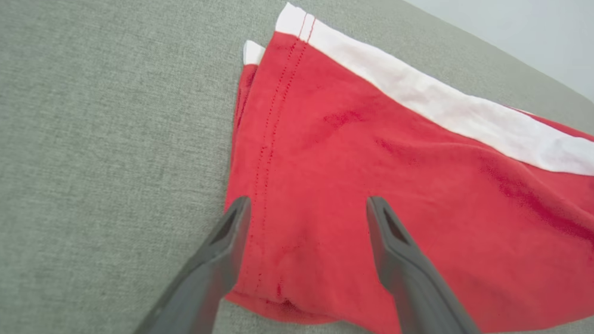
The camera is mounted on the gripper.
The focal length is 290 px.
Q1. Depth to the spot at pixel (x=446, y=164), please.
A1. Its depth is about 17.5 cm.

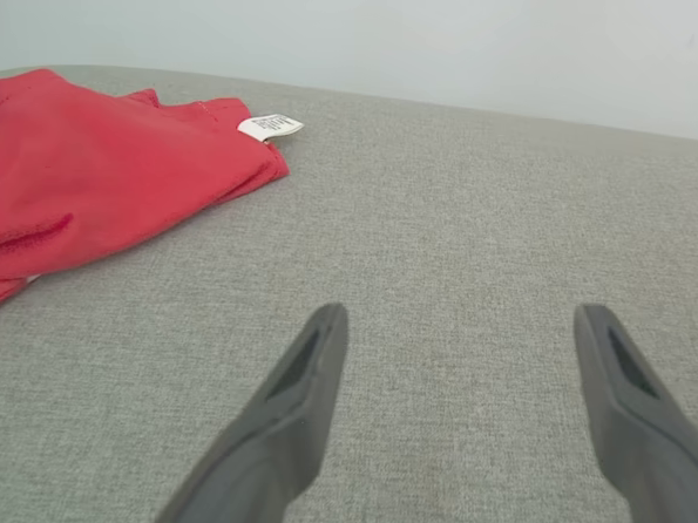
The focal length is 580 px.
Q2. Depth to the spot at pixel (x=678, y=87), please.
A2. Its depth is about 54.6 cm.

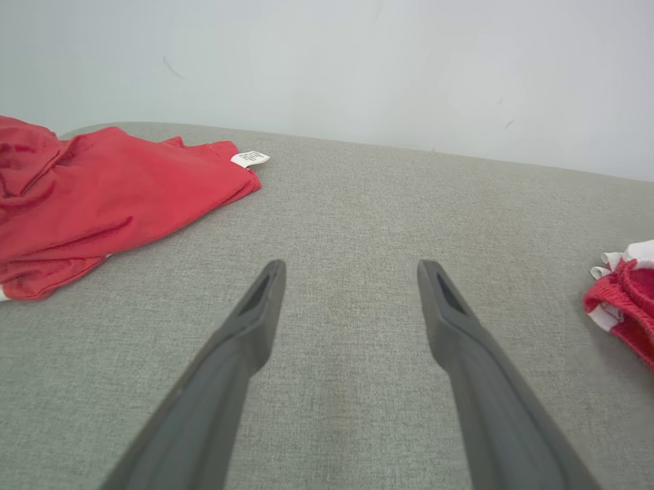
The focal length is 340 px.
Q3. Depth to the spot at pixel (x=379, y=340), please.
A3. Its depth is about 20.7 cm.

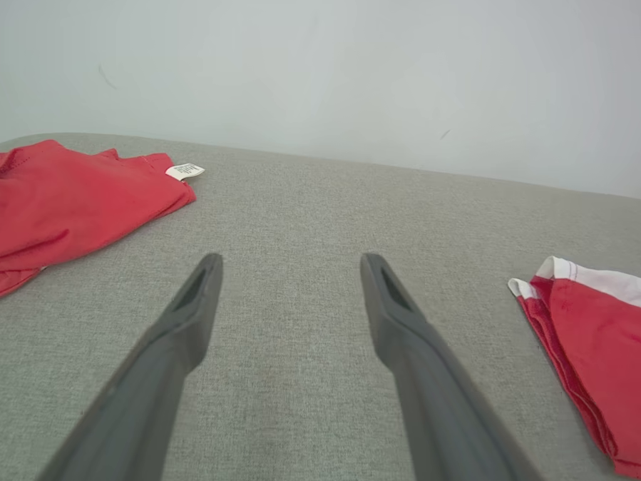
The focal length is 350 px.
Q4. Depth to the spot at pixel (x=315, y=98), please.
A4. Its depth is about 54.8 cm.

